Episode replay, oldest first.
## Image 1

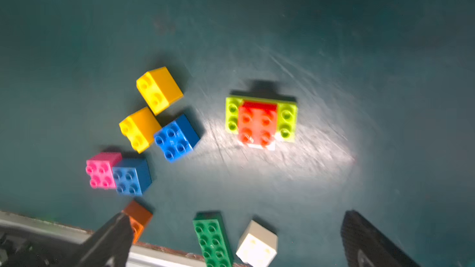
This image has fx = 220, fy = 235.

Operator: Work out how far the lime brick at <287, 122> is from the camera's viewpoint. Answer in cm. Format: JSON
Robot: {"result_cm": 19.7}
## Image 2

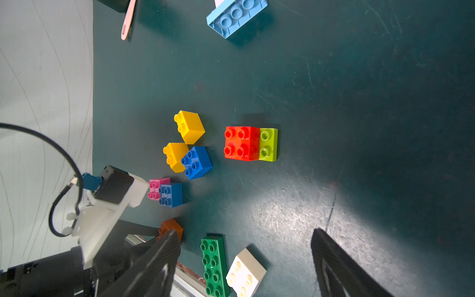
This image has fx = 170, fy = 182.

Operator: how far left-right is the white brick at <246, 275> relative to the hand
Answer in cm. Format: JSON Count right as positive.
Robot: {"right_cm": 0.6}
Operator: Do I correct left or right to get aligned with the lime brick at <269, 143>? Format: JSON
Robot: {"result": "right"}
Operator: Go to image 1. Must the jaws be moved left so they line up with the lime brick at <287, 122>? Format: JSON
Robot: {"result": false}
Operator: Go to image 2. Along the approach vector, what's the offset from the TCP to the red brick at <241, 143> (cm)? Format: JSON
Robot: {"result_cm": 9.7}
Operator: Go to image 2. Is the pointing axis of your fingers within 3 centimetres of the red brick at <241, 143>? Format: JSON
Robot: {"result": true}
